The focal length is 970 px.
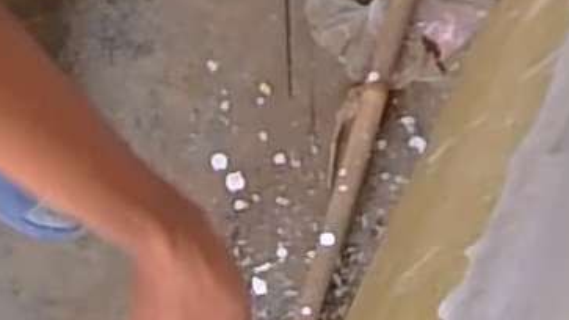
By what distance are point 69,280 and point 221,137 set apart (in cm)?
27.2

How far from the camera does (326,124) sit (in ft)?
4.261

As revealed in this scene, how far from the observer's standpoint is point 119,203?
18.31 inches

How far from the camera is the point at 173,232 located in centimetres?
48.7

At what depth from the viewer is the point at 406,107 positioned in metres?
1.324

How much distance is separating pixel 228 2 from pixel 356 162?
0.290 meters

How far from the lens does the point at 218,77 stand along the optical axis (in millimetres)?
1303

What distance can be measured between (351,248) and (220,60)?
304 millimetres

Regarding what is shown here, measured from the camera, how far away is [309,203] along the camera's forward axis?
126.5cm

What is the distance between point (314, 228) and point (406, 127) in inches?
7.35

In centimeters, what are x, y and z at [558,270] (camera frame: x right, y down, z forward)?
(15.0, 6.2, 56.1)

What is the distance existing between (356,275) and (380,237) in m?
0.058

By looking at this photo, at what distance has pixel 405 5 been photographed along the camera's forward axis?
1.324 meters

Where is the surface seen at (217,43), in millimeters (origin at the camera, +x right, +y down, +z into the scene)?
(-91, -157, 1321)

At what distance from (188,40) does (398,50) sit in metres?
0.275

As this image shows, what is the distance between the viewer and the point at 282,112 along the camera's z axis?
130.3 cm

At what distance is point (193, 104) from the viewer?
1283 millimetres

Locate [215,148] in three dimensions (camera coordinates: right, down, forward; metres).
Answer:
(-0.090, -0.015, 1.268)
